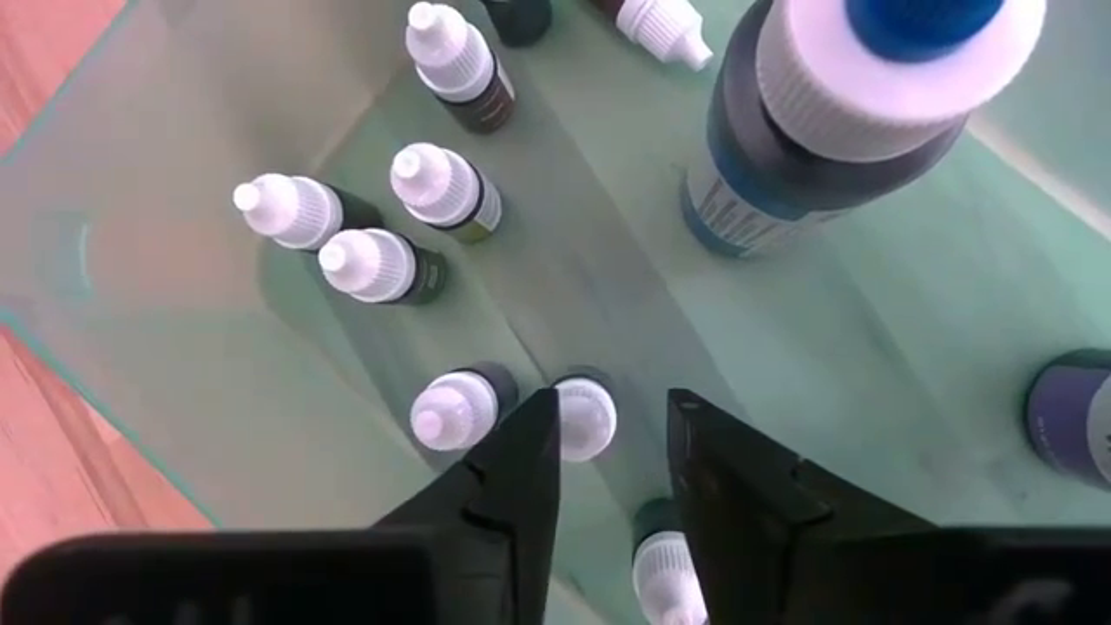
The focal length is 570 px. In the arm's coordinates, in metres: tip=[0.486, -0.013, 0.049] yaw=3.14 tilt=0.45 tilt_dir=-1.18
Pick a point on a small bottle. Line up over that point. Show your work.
Small bottle: at (460, 72)
Where the gripper would land: (636, 392)
Offset right in the image: about -0.037 m
Offset up in the image: about 0.075 m
Image right, in the arm's axes = (cos(yaw), sin(yaw)) = (cos(3.14), sin(3.14)) = (-1.000, 0.002)
Image up, in the arm's axes = (-sin(yaw), cos(yaw)) = (-0.002, -1.000)
Move = offset right * image right + offset up * image up = -0.037 * (-1.000, 0.002) + 0.075 * (-0.002, -1.000) = (0.037, -0.075) m
Target = tip + move = (0.486, -0.013) + (0.037, -0.075) = (0.523, -0.088) m
Distance to move = sqrt(0.037^2 + (-0.075)^2) = 0.084 m
Already lined up (within 0.02 m)? 0.084 >= 0.02, so no
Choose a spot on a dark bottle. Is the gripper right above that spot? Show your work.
Dark bottle: at (295, 209)
Where the gripper would land: (636, 392)
Offset right in the image: about -0.073 m
Offset up in the image: about 0.043 m
Image right, in the arm's axes = (cos(yaw), sin(yaw)) = (cos(3.14), sin(3.14)) = (-1.000, 0.002)
Image up, in the arm's axes = (-sin(yaw), cos(yaw)) = (-0.002, -1.000)
Move = offset right * image right + offset up * image up = -0.073 * (-1.000, 0.002) + 0.043 * (-0.002, -1.000) = (0.073, -0.043) m
Target = tip + move = (0.486, -0.013) + (0.073, -0.043) = (0.559, -0.056) m
Distance to move = sqrt(0.073^2 + (-0.043)^2) = 0.085 m
Lined up (within 0.02 m)? 0.085 >= 0.02, so no
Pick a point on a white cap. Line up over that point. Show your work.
White cap: at (665, 578)
Where the gripper would land: (636, 392)
Offset right in the image: about 0.008 m
Offset up in the image: about -0.037 m
Image right, in the arm's axes = (cos(yaw), sin(yaw)) = (cos(3.14), sin(3.14)) = (-1.000, 0.002)
Image up, in the arm's axes = (-sin(yaw), cos(yaw)) = (-0.002, -1.000)
Move = offset right * image right + offset up * image up = 0.008 * (-1.000, 0.002) + (-0.037) * (-0.002, -1.000) = (-0.008, 0.037) m
Target = tip + move = (0.486, -0.013) + (-0.008, 0.037) = (0.478, 0.024) m
Distance to move = sqrt((-0.008)^2 + 0.037^2) = 0.038 m
Already lined up (within 0.02 m)? 0.038 >= 0.02, so no
